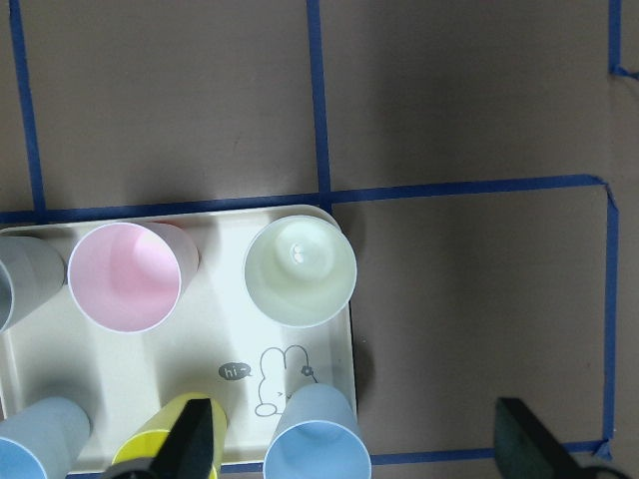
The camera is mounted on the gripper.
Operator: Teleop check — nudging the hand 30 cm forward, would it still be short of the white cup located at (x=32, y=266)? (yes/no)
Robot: No.
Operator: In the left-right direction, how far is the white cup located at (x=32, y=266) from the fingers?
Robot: 0.230 m to the left.
